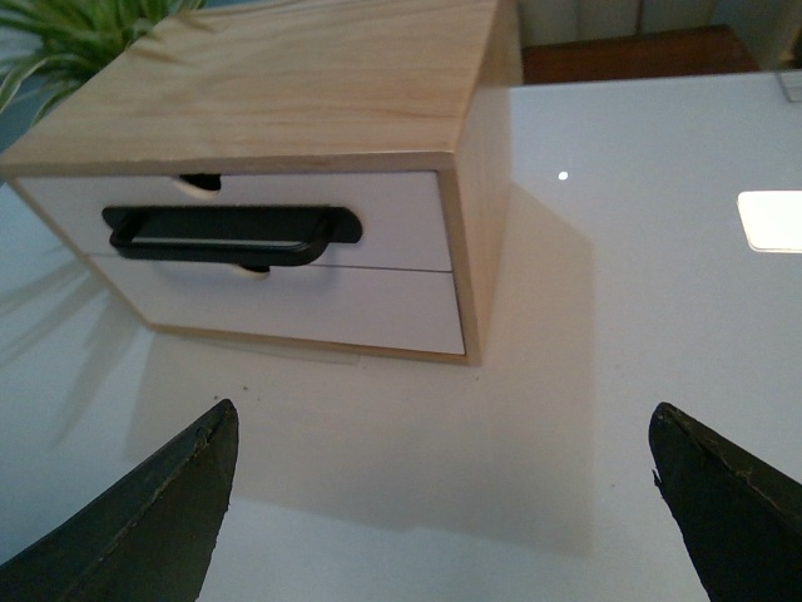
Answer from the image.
Ignoring sideways offset, the drawer near 401,207 is ahead of the fingertips along the tool axis by 211 mm.
